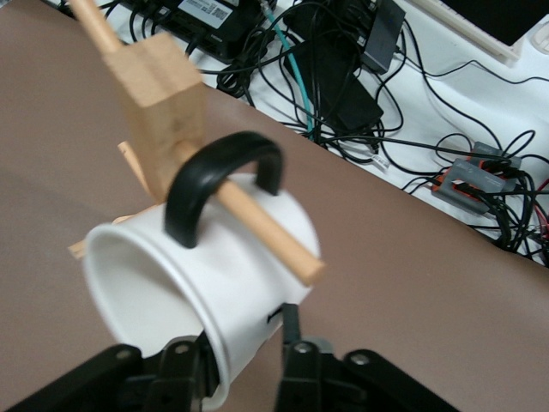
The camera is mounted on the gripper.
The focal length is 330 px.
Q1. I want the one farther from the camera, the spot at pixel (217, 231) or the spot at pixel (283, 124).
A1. The spot at pixel (283, 124)

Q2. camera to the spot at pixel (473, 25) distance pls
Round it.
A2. ~54 cm

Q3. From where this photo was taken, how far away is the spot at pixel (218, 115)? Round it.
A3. ~51 cm

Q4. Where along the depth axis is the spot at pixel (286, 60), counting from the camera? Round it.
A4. ~57 cm

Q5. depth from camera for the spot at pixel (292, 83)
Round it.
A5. ~57 cm

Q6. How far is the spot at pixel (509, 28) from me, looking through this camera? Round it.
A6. ~51 cm

